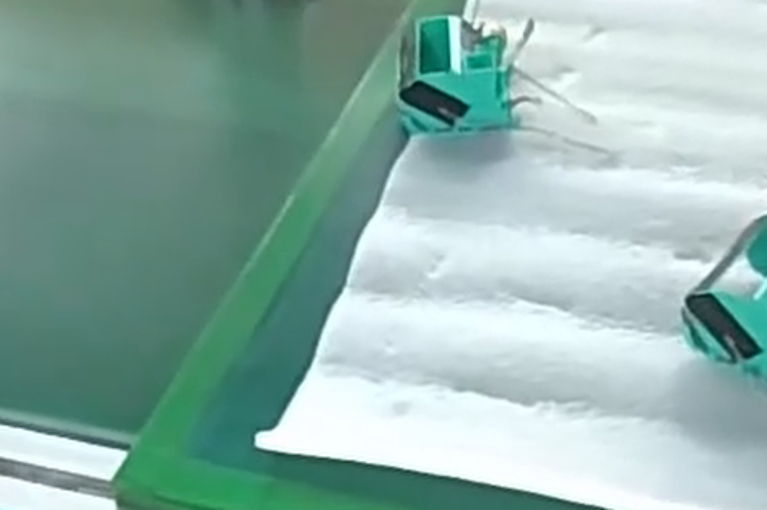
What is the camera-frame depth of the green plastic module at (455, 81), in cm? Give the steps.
Edge pixels: (455, 14), (455, 133)
True size parallel to the image plane: about 6.1 cm
Apparent size = 133 - 14 = 119 px
Focal length: about 1240 px
Depth = focal length * true size / apparent size = 1240 * 6.1 / 119 = 63.6 cm
